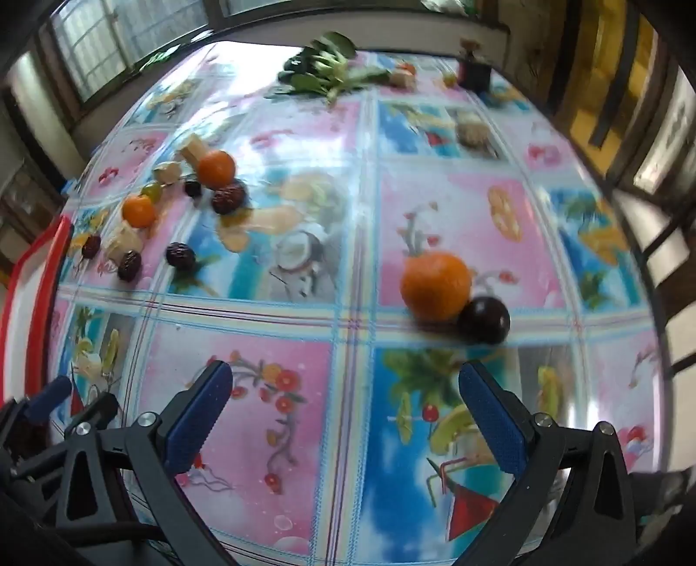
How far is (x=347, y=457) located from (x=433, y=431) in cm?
4.4

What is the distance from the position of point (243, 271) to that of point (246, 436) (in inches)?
4.05

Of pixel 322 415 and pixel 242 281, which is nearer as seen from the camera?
pixel 322 415

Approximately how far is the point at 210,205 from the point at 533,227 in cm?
26.2

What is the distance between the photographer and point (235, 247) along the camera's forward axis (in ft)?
0.584

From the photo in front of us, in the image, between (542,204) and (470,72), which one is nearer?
(542,204)

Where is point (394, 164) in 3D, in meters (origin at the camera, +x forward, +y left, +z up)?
(0.205, -0.041, 0.102)

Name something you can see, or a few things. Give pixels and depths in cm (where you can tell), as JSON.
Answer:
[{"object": "tangerine", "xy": [436, 285], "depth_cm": 12.1}, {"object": "dark plum", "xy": [484, 321], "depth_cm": 11.9}, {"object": "tray", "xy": [46, 279]}]

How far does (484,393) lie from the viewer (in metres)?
0.082

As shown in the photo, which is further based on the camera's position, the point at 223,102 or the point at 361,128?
the point at 223,102

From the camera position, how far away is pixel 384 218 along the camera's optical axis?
177 millimetres

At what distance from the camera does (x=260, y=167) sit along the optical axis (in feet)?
0.719

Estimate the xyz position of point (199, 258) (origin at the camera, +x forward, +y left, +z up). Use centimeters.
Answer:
(17.7, 10.7, 2.1)

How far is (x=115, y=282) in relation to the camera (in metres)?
0.176

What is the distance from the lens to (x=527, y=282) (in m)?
0.144

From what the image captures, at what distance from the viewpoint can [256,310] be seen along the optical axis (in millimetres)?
154

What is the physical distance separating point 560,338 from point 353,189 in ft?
0.587

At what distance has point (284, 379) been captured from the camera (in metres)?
0.134
